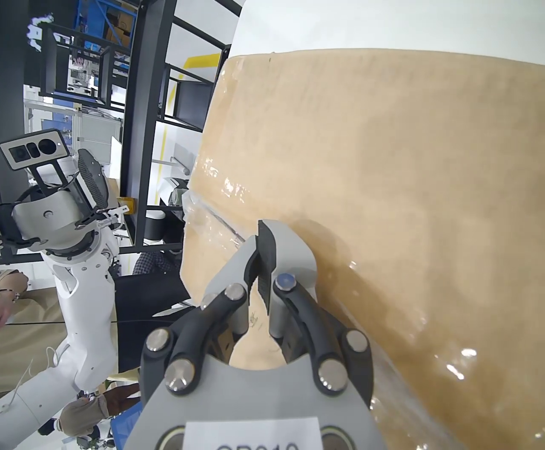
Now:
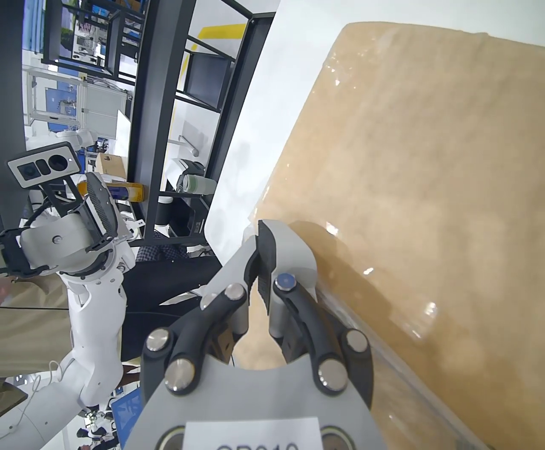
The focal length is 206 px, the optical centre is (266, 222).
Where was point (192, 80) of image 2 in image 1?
[180, 106]
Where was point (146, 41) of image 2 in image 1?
[132, 69]
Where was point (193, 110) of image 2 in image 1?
[182, 133]
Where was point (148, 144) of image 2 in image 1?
[136, 161]
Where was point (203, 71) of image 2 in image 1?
[190, 97]
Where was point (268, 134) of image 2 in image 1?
hidden
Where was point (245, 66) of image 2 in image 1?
hidden
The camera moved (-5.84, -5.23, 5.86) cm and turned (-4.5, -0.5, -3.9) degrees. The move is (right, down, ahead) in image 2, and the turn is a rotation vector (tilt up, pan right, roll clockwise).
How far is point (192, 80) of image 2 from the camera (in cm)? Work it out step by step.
In image 1: (180, 106)
Lens distortion: too large to triangulate
Depth by eye ≈ 176.1 cm
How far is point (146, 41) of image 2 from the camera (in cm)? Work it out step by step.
In image 1: (132, 69)
Lens distortion: too large to triangulate
Depth by eye ≈ 57.6 cm
